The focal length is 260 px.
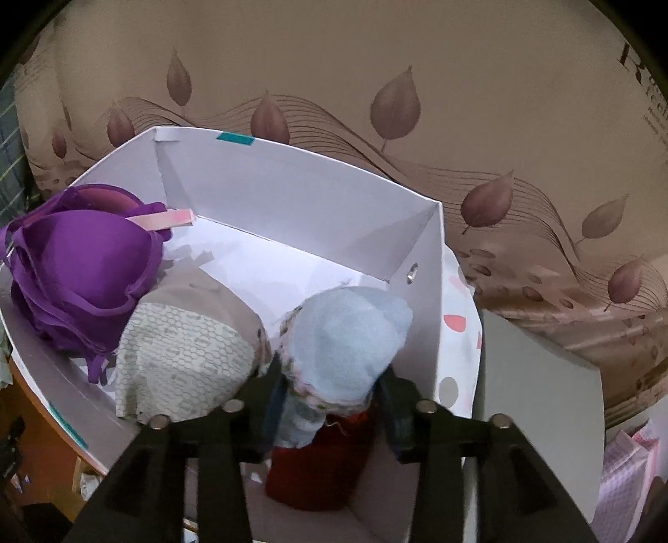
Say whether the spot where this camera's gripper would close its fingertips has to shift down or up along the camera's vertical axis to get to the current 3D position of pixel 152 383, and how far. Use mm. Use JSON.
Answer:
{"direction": "down", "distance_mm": 22}

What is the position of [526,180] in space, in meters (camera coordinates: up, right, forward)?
(0.120, 0.221, 0.206)

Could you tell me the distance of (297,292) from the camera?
0.244 m

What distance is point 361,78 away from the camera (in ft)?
0.646

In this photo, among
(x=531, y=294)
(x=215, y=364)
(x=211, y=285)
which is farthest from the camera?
(x=531, y=294)

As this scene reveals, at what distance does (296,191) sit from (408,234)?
0.347ft

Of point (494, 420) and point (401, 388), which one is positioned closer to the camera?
point (494, 420)

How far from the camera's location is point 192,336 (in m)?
0.141

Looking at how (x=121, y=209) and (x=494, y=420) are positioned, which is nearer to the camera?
(x=494, y=420)

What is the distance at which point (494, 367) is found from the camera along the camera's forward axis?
28.1 cm

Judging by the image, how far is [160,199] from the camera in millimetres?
250

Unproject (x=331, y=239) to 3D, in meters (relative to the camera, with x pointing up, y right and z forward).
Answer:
(0.047, 0.002, 0.247)

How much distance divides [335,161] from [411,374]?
159mm

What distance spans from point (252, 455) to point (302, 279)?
19.9cm

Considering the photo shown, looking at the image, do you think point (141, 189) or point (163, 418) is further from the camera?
point (141, 189)

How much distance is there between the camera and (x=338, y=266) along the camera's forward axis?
271 mm

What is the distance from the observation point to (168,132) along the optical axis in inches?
7.30

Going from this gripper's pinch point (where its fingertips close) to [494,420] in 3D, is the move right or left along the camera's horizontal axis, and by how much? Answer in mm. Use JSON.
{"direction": "right", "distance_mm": 54}

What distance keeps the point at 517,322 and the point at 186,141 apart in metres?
0.506

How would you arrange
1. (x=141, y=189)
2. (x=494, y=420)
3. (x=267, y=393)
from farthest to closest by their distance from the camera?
(x=141, y=189), (x=267, y=393), (x=494, y=420)

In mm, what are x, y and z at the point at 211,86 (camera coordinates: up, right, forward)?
(261, -153, 230)

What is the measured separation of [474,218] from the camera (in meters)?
0.290

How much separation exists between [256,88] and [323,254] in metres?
0.223

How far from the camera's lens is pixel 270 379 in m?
0.096

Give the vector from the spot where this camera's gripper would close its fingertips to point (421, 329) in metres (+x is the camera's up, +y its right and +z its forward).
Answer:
(0.013, 0.051, 0.009)

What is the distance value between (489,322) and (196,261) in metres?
0.389

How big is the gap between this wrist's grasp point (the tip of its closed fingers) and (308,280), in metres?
0.135
